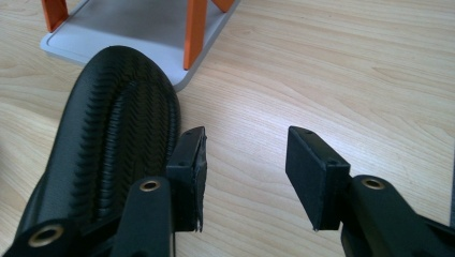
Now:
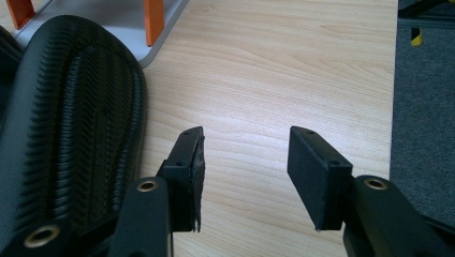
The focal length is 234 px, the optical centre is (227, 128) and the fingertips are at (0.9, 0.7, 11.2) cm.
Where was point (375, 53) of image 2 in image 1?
[433, 108]
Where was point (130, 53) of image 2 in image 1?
[167, 80]
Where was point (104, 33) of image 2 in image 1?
[145, 63]
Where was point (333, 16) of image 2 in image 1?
[387, 58]
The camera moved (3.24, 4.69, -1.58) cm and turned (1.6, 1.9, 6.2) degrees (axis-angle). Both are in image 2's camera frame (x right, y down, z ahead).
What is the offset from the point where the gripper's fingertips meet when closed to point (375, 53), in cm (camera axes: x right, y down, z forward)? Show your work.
Match in image 1: (433, 108)
Lens distortion: small
Without the rotation = (433, 108) rotated by (-1.6, -1.9, -6.2) degrees = (416, 94)
Parallax in x = 416 - 375 = 41 px
Pixels from centre = 416 - 227 = 189 px
Depth = (focal length · move right - pixels from centre · move ahead) / parallax = (234 · 3.24 - 189 · (-1.58)) / 41 = (758.16 - (-298.62)) / 41 = 1056.78 / 41 = 25.8 cm
Right of the camera ≈ 16.4 cm
Down from the camera ≈ -8.4 cm
From the fingertips = (right, down, depth) - fingertips = (16.4, -8.4, 25.8) - (0.9, 0.7, 11.2) = (15.5, -9.1, 14.6) cm
Would closing now pinch that exact spot? no
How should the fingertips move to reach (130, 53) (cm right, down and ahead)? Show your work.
Match in image 1: (167, 80)
Lens distortion: small
Without the rotation = (167, 80) rotated by (-1.6, -1.9, -6.2) degrees = (154, 94)
Parallax in y = 94 - 53 = 41 px
Pixels from centre = 94 - 128 = -34 px
Depth = (focal length · move down - pixels from centre · move ahead) / parallax = (234 · 4.69 - (-34) · (-1.58)) / 41 = (1097.46 - 53.72) / 41 = 1043.74 / 41 = 25.5 cm
Right of the camera = (x - centre x) · depth / focal length = (130 - 227) · 25.5 / 234 = -10.6 cm
Down from the camera = (y - centre y) · depth / focal length = (53 - 128) · 25.5 / 234 = -8.2 cm
From the fingertips = (right, down, depth) - fingertips = (-10.6, -8.2, 25.5) - (0.9, 0.7, 11.2) = (-11.5, -8.9, 14.3) cm
Would closing now pinch that exact spot? no
